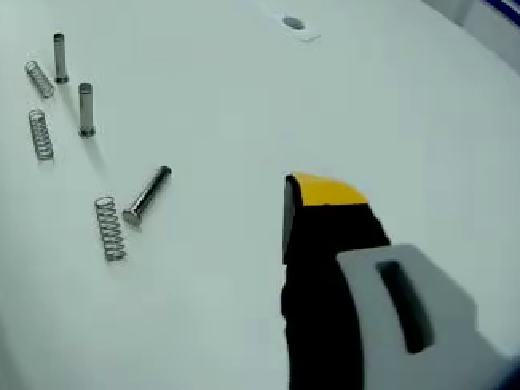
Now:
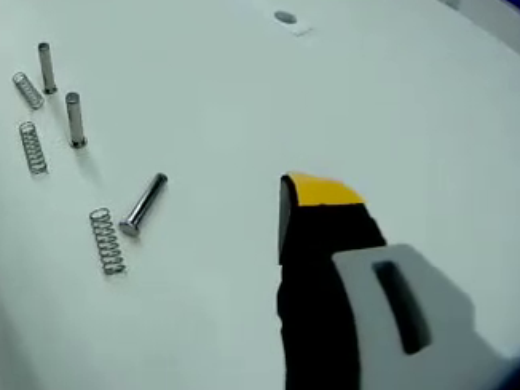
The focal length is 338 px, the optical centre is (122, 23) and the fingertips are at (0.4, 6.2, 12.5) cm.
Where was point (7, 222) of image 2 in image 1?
[13, 206]
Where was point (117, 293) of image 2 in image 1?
[118, 278]
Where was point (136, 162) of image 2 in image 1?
[142, 152]
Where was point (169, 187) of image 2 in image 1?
[173, 179]
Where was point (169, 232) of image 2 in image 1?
[172, 222]
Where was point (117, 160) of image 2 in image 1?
[124, 150]
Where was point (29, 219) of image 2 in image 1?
[35, 204]
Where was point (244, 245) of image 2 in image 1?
[247, 240]
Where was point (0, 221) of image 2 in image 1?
[5, 206]
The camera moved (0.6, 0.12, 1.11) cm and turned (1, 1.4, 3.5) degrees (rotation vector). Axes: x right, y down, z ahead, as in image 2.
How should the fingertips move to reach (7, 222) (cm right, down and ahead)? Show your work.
Same point in image 1: (13, 206)
Lens distortion: too large to triangulate
Depth ≈ 21.7 cm
Right of the camera ≈ -8.9 cm
Down from the camera ≈ 15.4 cm
Offset = (right, down, depth) - fingertips = (-8.9, 15.4, 21.7) - (0.4, 6.2, 12.5) = (-9.3, 9.2, 9.2) cm
Is that point where the fingertips would close? no
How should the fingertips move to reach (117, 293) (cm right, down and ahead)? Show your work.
Same point in image 1: (118, 278)
Lens distortion: too large to triangulate
Depth ≈ 17.3 cm
Right of the camera ≈ -0.3 cm
Down from the camera ≈ 18.1 cm
Offset = (right, down, depth) - fingertips = (-0.3, 18.1, 17.3) - (0.4, 6.2, 12.5) = (-0.7, 11.9, 4.8) cm
Is that point where the fingertips would close? no
